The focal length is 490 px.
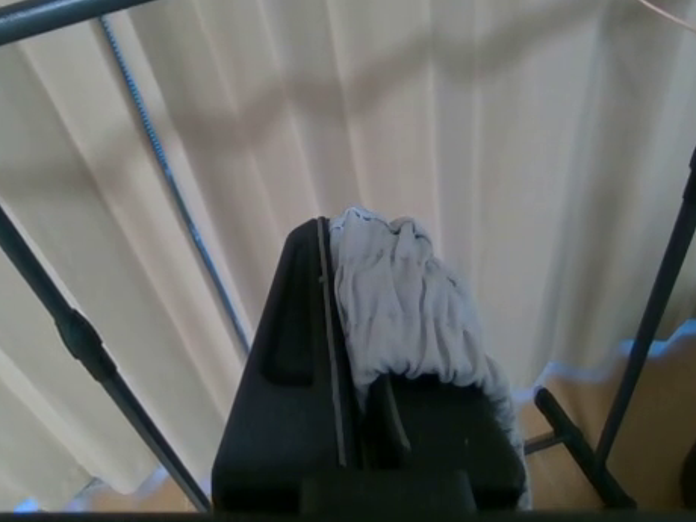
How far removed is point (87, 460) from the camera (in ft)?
3.732

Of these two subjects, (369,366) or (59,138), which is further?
(59,138)

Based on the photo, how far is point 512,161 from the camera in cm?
85.5

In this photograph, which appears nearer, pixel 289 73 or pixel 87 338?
pixel 87 338

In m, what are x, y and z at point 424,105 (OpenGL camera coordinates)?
(0.106, 0.221, -0.718)

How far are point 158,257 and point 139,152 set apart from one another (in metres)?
0.226

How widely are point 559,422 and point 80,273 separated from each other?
1.068 metres

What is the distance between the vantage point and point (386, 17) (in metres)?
0.644

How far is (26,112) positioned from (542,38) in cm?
70.4

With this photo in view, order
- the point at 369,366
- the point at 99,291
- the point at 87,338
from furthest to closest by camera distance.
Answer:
the point at 99,291 → the point at 87,338 → the point at 369,366

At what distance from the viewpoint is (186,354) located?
3.322 feet

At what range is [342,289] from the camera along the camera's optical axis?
0.295 feet

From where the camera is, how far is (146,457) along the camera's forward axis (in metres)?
1.201

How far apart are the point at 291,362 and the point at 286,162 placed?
681 mm

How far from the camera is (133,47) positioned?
556 mm

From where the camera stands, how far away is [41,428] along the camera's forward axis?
105.8 centimetres

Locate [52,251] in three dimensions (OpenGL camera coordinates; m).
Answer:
(-0.444, 0.014, -0.712)

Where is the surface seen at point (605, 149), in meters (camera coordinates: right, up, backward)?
(0.421, 0.185, -0.863)

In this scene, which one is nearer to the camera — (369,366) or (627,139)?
(369,366)

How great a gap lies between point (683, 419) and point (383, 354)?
4.514 ft

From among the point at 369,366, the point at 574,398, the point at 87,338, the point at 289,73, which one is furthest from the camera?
the point at 574,398

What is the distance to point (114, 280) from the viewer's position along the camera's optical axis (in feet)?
2.675

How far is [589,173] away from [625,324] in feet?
1.597
